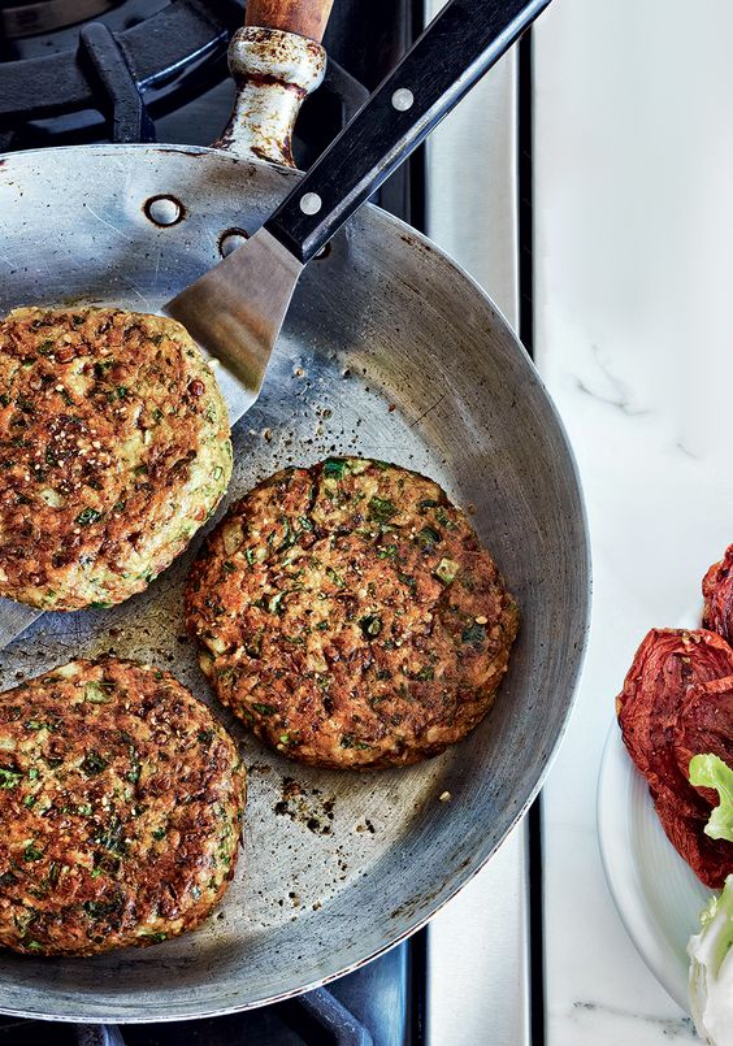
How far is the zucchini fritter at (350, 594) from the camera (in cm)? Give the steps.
Edges: (185, 613), (518, 613)
True span ~ 10.3 cm
Span in the image = 518 - 185 = 333 px
Focal length ~ 2010 px
Depth = focal length * true span / span in the image = 2010 * 10.3 / 333 = 62.2 cm
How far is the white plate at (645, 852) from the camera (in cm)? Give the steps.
Edges: (614, 721), (689, 1012)
True span ~ 9.5 cm
Span in the image = sqrt((689 - 614)**2 + (1012 - 721)**2) = 301 px
Depth = focal length * true span / span in the image = 2010 * 9.5 / 301 = 63.4 cm
